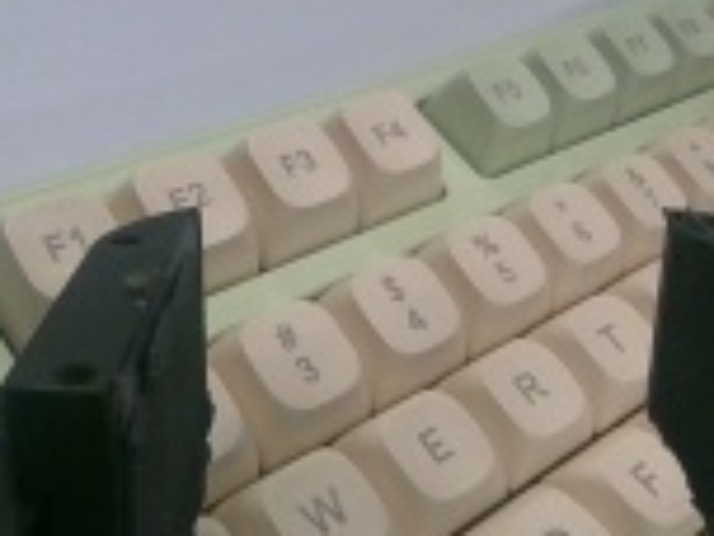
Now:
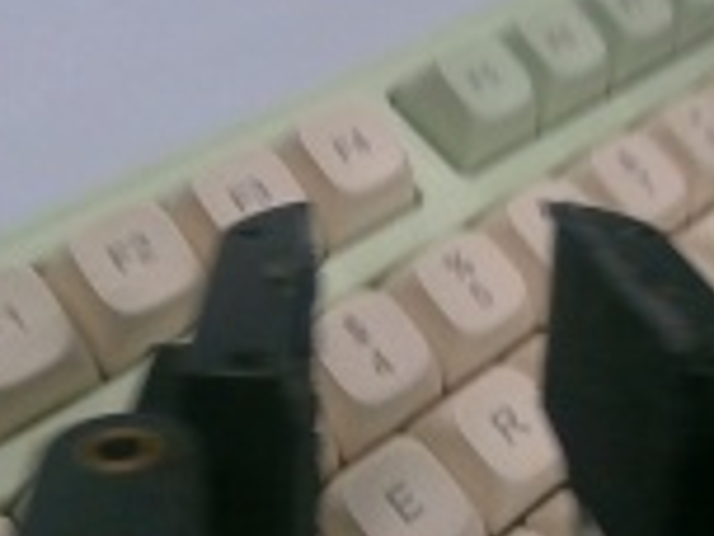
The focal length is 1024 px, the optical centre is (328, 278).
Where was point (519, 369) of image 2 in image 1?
[541, 343]
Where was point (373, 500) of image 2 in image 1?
[408, 439]
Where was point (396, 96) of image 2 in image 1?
[424, 101]
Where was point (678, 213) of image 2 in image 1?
hidden
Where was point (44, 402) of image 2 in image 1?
hidden
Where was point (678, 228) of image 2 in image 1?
hidden
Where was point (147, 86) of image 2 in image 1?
[176, 90]
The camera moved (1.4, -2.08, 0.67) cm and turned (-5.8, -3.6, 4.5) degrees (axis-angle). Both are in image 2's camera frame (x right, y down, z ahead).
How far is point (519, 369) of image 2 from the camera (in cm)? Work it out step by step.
Match in image 1: (541, 343)
Lens distortion: small
Corrected for the turn = (541, 343) rotated by (5.8, 3.6, -4.5) degrees = (609, 220)
Parallax in y = 220 − 369 = -149 px
Pixels from centre = 220 − 278 = -58 px
Depth = (focal length × move down − pixels from centre × move ahead) / parallax = (1024 × (-2.08) − (-58) × 0.67) / (-149) = (-2129.92 − (-38.86)) / (-149) = -2091.06 / (-149) = 14.0 cm
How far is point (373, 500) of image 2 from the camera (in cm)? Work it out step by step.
Match in image 1: (408, 439)
Lens distortion: small
Corrected for the turn = (408, 439) rotated by (5.8, 3.6, -4.5) degrees = (480, 326)
Parallax in y = 326 − 500 = -174 px
Pixels from centre = 326 − 278 = 48 px
Depth = (focal length × move down − pixels from centre × move ahead) / parallax = (1024 × (-2.08) − 48 × 0.67) / (-174) = (-2129.92 − 32.16) / (-174) = -2162.08 / (-174) = 12.4 cm
